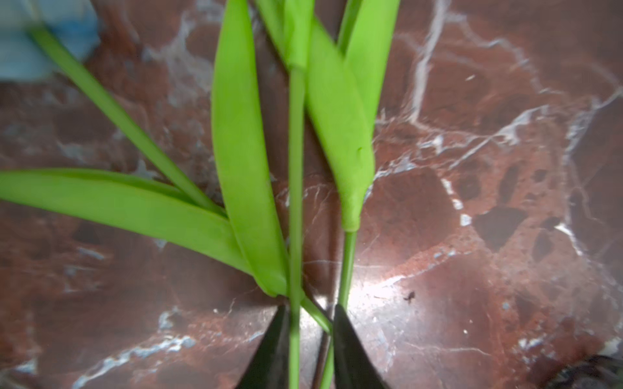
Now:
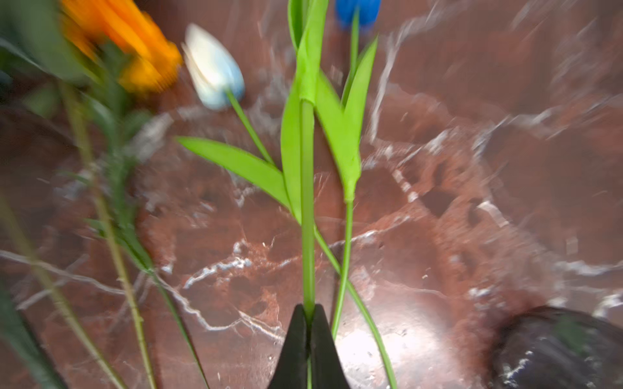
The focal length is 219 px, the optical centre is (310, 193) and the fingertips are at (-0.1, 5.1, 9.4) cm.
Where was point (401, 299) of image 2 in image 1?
[428, 363]
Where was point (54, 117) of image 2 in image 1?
out of view
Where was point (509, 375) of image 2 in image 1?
out of view
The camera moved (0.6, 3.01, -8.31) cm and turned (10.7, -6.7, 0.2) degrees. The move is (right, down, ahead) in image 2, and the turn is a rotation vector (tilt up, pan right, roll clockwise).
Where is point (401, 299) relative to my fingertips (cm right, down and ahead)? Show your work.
Match in image 1: (428, 363)
Lens distortion: small
Without the rotation = (428, 363) rotated by (-10.7, 6.7, -0.2) degrees = (494, 461)
Disparity in y = 461 - 299 = 162 px
Pixels from centre = 461 - 193 = 268 px
Depth = (focal length * move down - pixels from centre * move ahead) / disparity = (219 * 3.01 - 268 * (-8.31)) / 162 = (659.19 - (-2227.08)) / 162 = 2886.27 / 162 = 17.8 cm
Right of the camera ~ 7.4 cm
Down from the camera ~ 8.0 cm
Offset = (right, down, depth) - fingertips = (7.4, 8.0, 17.8) - (-0.1, 5.1, 9.4) = (7.5, 2.9, 8.4) cm
Between the fingers? no
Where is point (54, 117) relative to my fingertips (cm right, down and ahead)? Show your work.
Match in image 1: out of view, so can't triangulate
Depth ~ 17.2 cm
Right of the camera ~ -20.2 cm
Down from the camera ~ -5.6 cm
Offset = (right, down, depth) - fingertips = (-20.2, -5.6, 17.2) - (-0.1, 5.1, 9.4) = (-20.1, -10.7, 7.8) cm
Between the fingers? no
